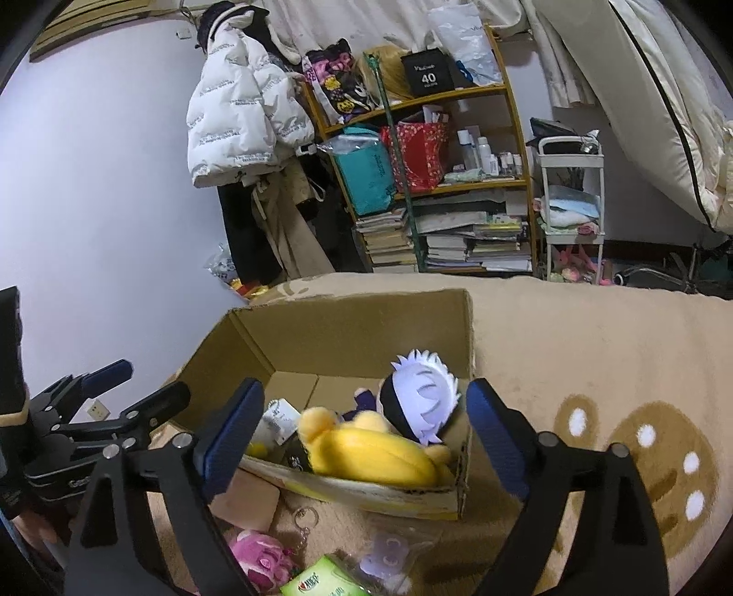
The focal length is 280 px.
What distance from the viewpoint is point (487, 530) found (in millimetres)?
139

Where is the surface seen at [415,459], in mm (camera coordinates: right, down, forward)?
(28, 86, 139)

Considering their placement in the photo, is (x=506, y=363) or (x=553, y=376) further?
(x=506, y=363)

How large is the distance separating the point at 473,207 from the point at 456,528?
3.213 ft

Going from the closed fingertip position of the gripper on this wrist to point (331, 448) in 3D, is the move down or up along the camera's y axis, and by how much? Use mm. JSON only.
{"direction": "down", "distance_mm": 48}

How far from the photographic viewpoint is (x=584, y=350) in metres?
0.228

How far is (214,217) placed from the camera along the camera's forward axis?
112.0cm

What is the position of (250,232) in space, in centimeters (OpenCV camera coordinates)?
(-44.4, -28.0, 101.7)

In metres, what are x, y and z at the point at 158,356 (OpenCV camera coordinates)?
(-0.884, 0.224, 0.964)

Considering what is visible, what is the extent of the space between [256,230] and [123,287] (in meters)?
0.619

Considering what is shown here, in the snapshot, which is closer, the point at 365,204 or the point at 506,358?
the point at 506,358

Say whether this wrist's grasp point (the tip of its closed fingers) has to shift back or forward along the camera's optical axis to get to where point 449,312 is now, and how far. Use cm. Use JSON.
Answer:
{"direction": "forward", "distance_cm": 7.8}

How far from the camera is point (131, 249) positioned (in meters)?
0.838

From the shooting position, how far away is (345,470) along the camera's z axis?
0.462ft

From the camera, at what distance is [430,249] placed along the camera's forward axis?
1.033 metres

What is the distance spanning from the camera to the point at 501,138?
0.854 meters

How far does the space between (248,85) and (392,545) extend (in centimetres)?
109.2

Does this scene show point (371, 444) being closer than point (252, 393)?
No

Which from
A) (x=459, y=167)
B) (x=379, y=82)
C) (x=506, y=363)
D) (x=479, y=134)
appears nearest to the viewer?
(x=506, y=363)

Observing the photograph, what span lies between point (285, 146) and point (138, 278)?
783 millimetres

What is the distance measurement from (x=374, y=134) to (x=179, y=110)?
0.963 meters

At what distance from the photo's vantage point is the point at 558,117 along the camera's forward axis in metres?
0.695

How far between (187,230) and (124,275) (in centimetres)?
34.7

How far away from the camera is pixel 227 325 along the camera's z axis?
27.3 centimetres

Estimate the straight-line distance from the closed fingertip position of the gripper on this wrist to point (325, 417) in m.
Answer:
0.060

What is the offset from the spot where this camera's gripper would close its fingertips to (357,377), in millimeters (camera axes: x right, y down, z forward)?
(-9, 41, 164)

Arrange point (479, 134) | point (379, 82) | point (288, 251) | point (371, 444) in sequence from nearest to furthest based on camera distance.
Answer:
1. point (371, 444)
2. point (379, 82)
3. point (479, 134)
4. point (288, 251)
